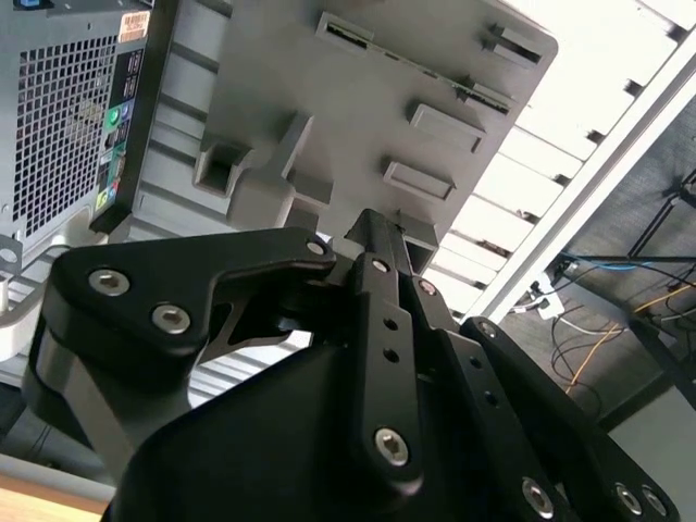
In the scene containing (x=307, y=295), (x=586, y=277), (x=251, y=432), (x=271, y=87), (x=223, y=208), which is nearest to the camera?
(x=251, y=432)

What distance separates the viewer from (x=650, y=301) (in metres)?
1.35

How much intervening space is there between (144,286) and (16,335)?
238mm

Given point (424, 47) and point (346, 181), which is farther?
point (346, 181)

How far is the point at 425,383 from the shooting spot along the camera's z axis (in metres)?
0.10

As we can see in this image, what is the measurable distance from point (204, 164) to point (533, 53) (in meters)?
0.24

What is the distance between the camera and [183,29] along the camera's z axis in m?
0.30

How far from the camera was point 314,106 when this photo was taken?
322 millimetres

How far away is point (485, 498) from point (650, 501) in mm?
40

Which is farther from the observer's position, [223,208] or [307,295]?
[223,208]

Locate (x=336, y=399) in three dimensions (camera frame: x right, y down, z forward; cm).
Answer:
(-0.2, 2.6, 7.9)

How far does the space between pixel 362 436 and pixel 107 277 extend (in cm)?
5.2

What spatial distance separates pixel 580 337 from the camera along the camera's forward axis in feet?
4.85

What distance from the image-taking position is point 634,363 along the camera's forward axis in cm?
153.3

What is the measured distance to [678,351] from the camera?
1.45 meters

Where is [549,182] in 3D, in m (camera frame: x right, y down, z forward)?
(0.168, -0.062, 0.354)

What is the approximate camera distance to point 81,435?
3.23 inches

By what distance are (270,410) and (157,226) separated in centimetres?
36.2

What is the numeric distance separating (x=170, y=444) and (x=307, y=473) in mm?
20

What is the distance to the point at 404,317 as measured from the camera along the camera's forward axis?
0.10 meters

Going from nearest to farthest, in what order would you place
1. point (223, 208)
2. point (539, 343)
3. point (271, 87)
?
1. point (271, 87)
2. point (223, 208)
3. point (539, 343)

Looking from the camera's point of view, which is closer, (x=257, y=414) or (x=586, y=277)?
(x=257, y=414)

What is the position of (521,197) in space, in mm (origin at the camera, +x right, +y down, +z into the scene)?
(148, -51, 363)
